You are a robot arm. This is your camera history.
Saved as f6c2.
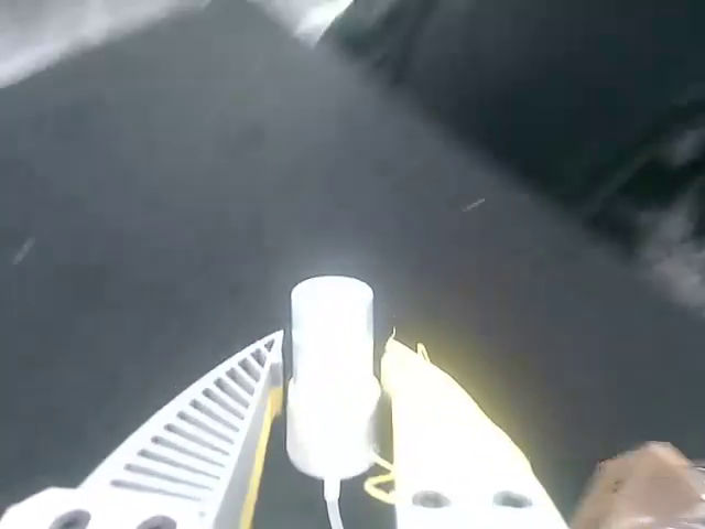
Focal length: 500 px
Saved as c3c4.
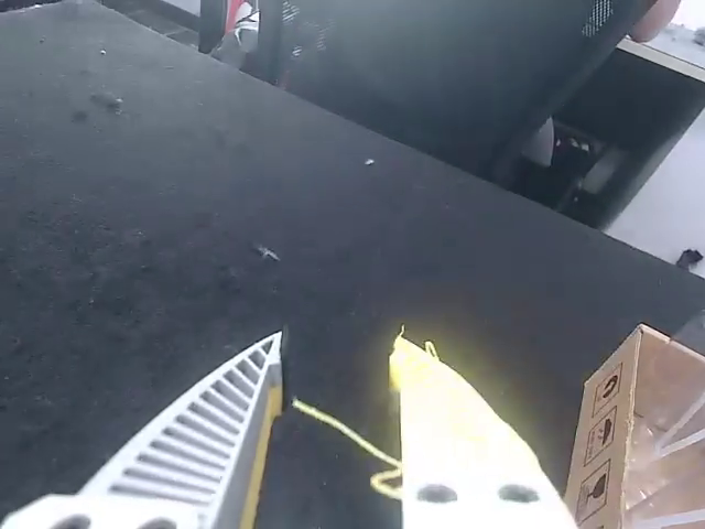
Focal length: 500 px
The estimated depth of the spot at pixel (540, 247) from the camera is 15.1in.
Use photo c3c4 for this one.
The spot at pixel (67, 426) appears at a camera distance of 7.7in.
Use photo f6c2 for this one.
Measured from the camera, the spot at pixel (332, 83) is 20.5in away.
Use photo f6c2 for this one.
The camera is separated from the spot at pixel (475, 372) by 14.4in.
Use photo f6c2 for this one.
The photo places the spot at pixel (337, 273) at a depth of 15.3in.
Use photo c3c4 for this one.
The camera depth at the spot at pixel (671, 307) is 14.6in.
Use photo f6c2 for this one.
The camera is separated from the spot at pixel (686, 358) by 16.3in.
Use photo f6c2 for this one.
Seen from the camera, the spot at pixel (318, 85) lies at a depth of 20.3in.
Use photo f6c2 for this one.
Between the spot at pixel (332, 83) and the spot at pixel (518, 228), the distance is 9.4in.
